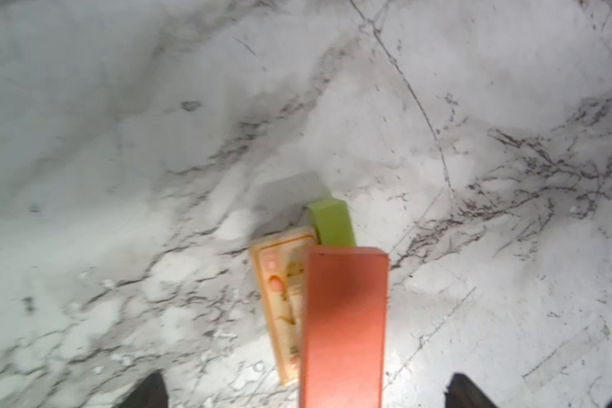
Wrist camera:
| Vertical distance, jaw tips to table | 3.6 inches |
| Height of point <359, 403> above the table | 2.3 inches |
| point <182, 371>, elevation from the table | 0.0 inches |
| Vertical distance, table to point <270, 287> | 1.2 inches |
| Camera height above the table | 7.2 inches |
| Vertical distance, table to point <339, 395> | 2.3 inches |
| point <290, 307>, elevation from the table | 1.2 inches |
